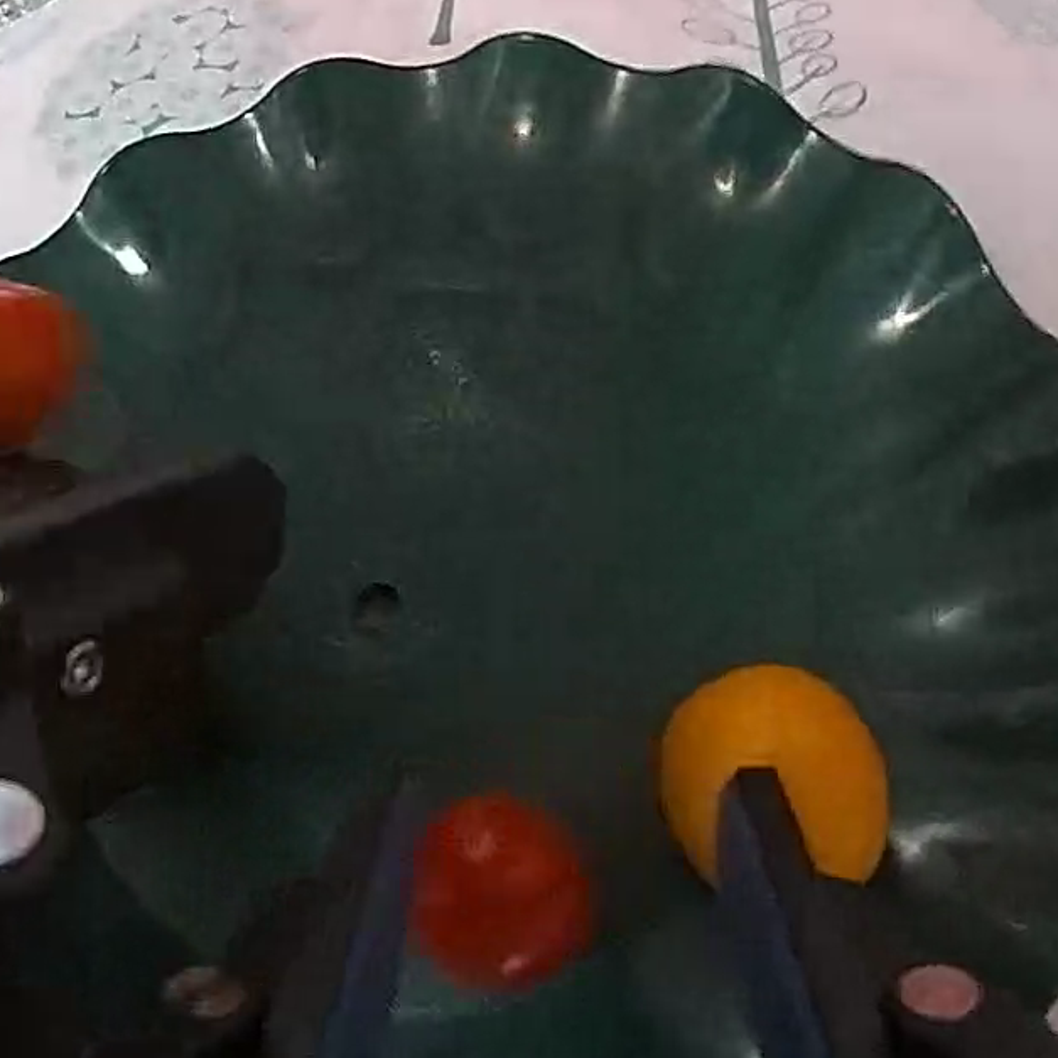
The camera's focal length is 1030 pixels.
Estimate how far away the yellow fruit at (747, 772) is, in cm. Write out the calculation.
Actual size ≈ 3.3 cm
Endpoints: (657, 771), (886, 774)
Size in the image = √((886 − 657)² + (774 − 771)²) = 229 px
Distance = focal length × actual size / size in the image = 1030 × 3.3 / 229 = 14.8 cm
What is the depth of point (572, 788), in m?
0.162
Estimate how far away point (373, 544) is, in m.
0.184
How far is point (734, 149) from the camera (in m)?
0.193
